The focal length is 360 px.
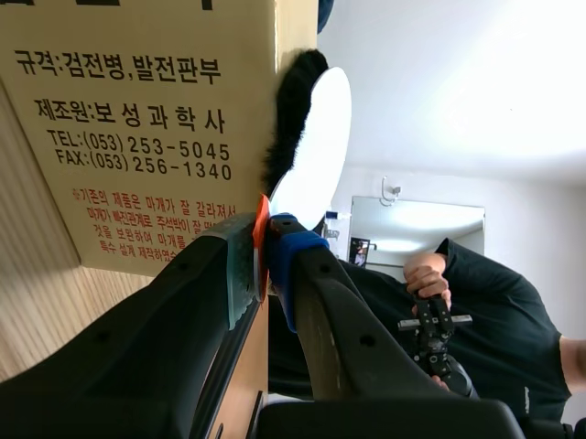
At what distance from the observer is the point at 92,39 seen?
11.0cm

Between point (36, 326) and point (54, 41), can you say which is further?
point (36, 326)

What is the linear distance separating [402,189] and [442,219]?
14.51 inches

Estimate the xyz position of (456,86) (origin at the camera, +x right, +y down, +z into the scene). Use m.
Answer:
(0.692, -0.576, 1.559)

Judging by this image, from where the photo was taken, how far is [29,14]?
0.109 metres

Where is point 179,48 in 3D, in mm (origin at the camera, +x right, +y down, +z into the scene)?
(-36, -51, 107)

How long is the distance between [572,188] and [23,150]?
2893 millimetres

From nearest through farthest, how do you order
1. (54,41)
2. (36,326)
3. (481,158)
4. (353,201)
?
1. (54,41)
2. (36,326)
3. (481,158)
4. (353,201)

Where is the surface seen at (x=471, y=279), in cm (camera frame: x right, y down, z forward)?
(40.2, 14.5, 83.0)

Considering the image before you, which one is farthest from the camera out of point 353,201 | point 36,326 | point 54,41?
point 353,201

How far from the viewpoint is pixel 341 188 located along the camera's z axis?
263.2cm

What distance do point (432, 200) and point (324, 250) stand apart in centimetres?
256.6

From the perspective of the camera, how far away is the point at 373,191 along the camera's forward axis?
8.495ft

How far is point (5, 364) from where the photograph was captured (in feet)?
0.475

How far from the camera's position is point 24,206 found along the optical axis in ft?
0.476

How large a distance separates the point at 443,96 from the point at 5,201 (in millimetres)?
1792

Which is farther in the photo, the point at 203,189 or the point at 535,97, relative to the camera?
the point at 535,97

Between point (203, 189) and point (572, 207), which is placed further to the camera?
point (572, 207)

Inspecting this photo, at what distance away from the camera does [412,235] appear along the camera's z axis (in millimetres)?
2759

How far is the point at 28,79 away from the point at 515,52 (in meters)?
1.594

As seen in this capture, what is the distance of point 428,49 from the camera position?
137.6cm

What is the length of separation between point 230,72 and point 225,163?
3.2cm

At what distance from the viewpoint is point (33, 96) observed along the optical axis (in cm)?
12.5
